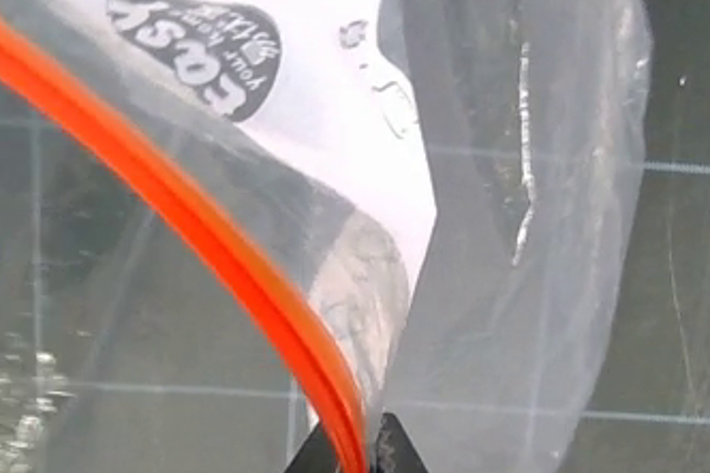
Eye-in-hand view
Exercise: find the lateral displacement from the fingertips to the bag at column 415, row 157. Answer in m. Something like 0.019 meters right.
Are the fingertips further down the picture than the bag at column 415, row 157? Yes.
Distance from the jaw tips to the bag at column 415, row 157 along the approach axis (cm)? About 18.2 centimeters along the axis.
